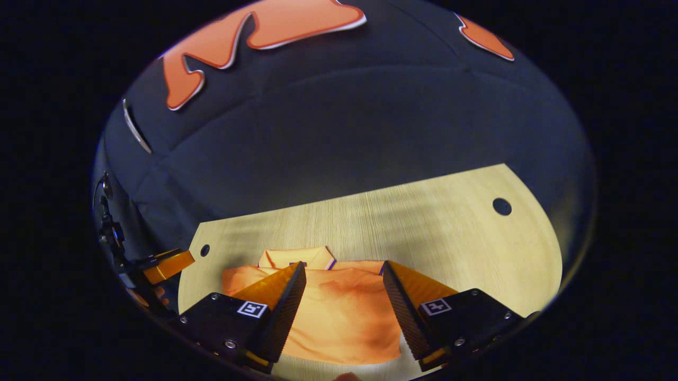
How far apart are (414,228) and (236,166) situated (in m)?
0.384

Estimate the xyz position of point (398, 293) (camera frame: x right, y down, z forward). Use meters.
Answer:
(0.039, 0.075, 0.092)

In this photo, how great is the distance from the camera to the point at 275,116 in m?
0.232

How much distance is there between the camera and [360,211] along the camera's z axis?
1.183ft

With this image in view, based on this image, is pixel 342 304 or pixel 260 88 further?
pixel 342 304

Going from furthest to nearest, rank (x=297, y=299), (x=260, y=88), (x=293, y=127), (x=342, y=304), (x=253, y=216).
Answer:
(x=253, y=216) > (x=293, y=127) > (x=342, y=304) > (x=260, y=88) > (x=297, y=299)

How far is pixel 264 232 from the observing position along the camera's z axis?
383 millimetres

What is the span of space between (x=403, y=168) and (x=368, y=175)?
0.078 m

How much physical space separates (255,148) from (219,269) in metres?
0.349

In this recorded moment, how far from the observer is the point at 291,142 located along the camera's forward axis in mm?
277

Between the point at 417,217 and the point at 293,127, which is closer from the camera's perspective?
the point at 293,127

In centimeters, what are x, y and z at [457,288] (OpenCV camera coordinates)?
(18.4, 16.5, 17.9)

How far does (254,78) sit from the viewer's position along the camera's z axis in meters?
0.169

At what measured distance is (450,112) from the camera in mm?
228

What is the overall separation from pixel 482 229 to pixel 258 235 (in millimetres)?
499

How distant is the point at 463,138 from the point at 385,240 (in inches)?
11.44

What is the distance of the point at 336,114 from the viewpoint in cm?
24.0

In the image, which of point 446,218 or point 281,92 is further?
point 446,218

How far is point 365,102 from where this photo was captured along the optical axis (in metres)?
0.224

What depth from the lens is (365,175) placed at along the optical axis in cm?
35.5

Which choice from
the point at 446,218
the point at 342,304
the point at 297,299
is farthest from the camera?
the point at 446,218

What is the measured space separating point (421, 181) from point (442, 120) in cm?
17.8

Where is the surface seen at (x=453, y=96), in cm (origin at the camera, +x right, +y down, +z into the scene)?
(19.8, -19.4, 19.8)
